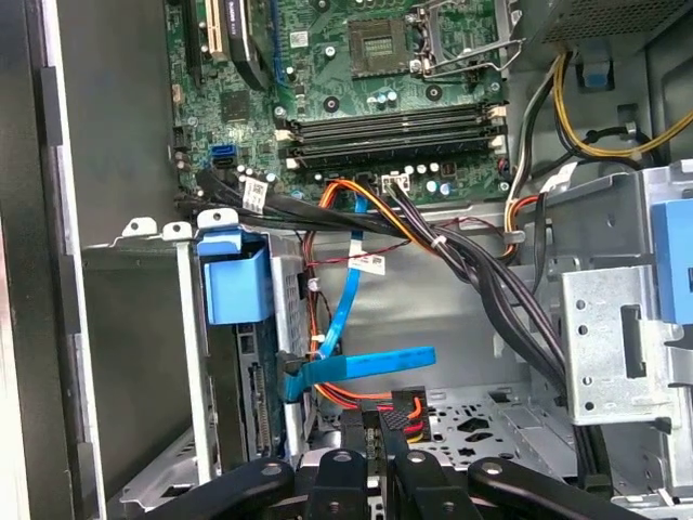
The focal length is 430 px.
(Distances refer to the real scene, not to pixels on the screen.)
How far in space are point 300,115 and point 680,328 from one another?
0.260 meters

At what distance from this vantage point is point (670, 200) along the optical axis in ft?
0.526

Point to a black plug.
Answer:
(408,399)

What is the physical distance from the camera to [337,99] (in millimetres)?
313

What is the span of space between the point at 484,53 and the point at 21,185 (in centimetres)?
28.9

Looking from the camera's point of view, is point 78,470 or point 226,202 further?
point 226,202

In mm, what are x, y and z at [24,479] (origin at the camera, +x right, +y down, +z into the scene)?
(-127, 85, 169)

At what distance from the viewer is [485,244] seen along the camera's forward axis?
0.319 meters

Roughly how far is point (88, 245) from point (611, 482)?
0.786ft

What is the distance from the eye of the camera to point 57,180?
0.560 ft

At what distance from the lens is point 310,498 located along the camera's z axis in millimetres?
91

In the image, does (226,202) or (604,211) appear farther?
(226,202)

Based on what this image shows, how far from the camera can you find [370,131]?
30.4cm

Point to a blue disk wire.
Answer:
(363, 363)

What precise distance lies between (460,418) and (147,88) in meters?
0.305

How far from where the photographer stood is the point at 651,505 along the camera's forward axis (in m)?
0.164

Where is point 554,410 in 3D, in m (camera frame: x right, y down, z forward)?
(0.136, 0.094, 0.275)

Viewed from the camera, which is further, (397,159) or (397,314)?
(397,314)

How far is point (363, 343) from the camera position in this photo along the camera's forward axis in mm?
332
